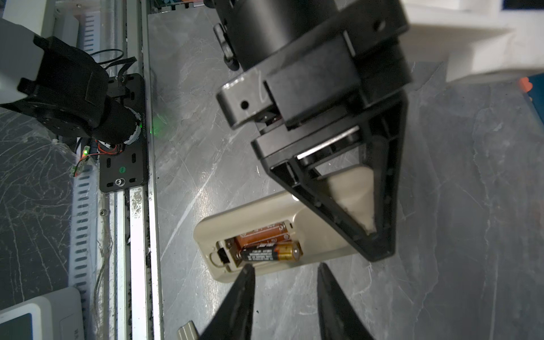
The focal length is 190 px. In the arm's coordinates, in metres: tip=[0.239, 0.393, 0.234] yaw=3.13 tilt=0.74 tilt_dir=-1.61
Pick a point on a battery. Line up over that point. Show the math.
Battery: at (267, 252)
Where the gripper would land: (281, 262)
Offset right in the image ≈ -0.009 m
Offset up in the image ≈ 0.006 m
Image right, in the arm's axes = (cos(yaw), sin(yaw)) = (cos(3.13), sin(3.13)) = (-1.000, 0.012)
Image up, in the arm's axes = (-sin(yaw), cos(yaw)) = (-0.012, -1.000)
Move = offset right * image right + offset up * image up = -0.009 * (-1.000, 0.012) + 0.006 * (-0.012, -1.000) = (0.009, -0.006) m
Goal = tip + move = (0.239, 0.393) + (0.009, -0.006) = (0.248, 0.387) m
Distance to move = sqrt(0.009^2 + (-0.006)^2) = 0.011 m
Lined up before moving (within 0.02 m)? 0.011 < 0.02, so yes
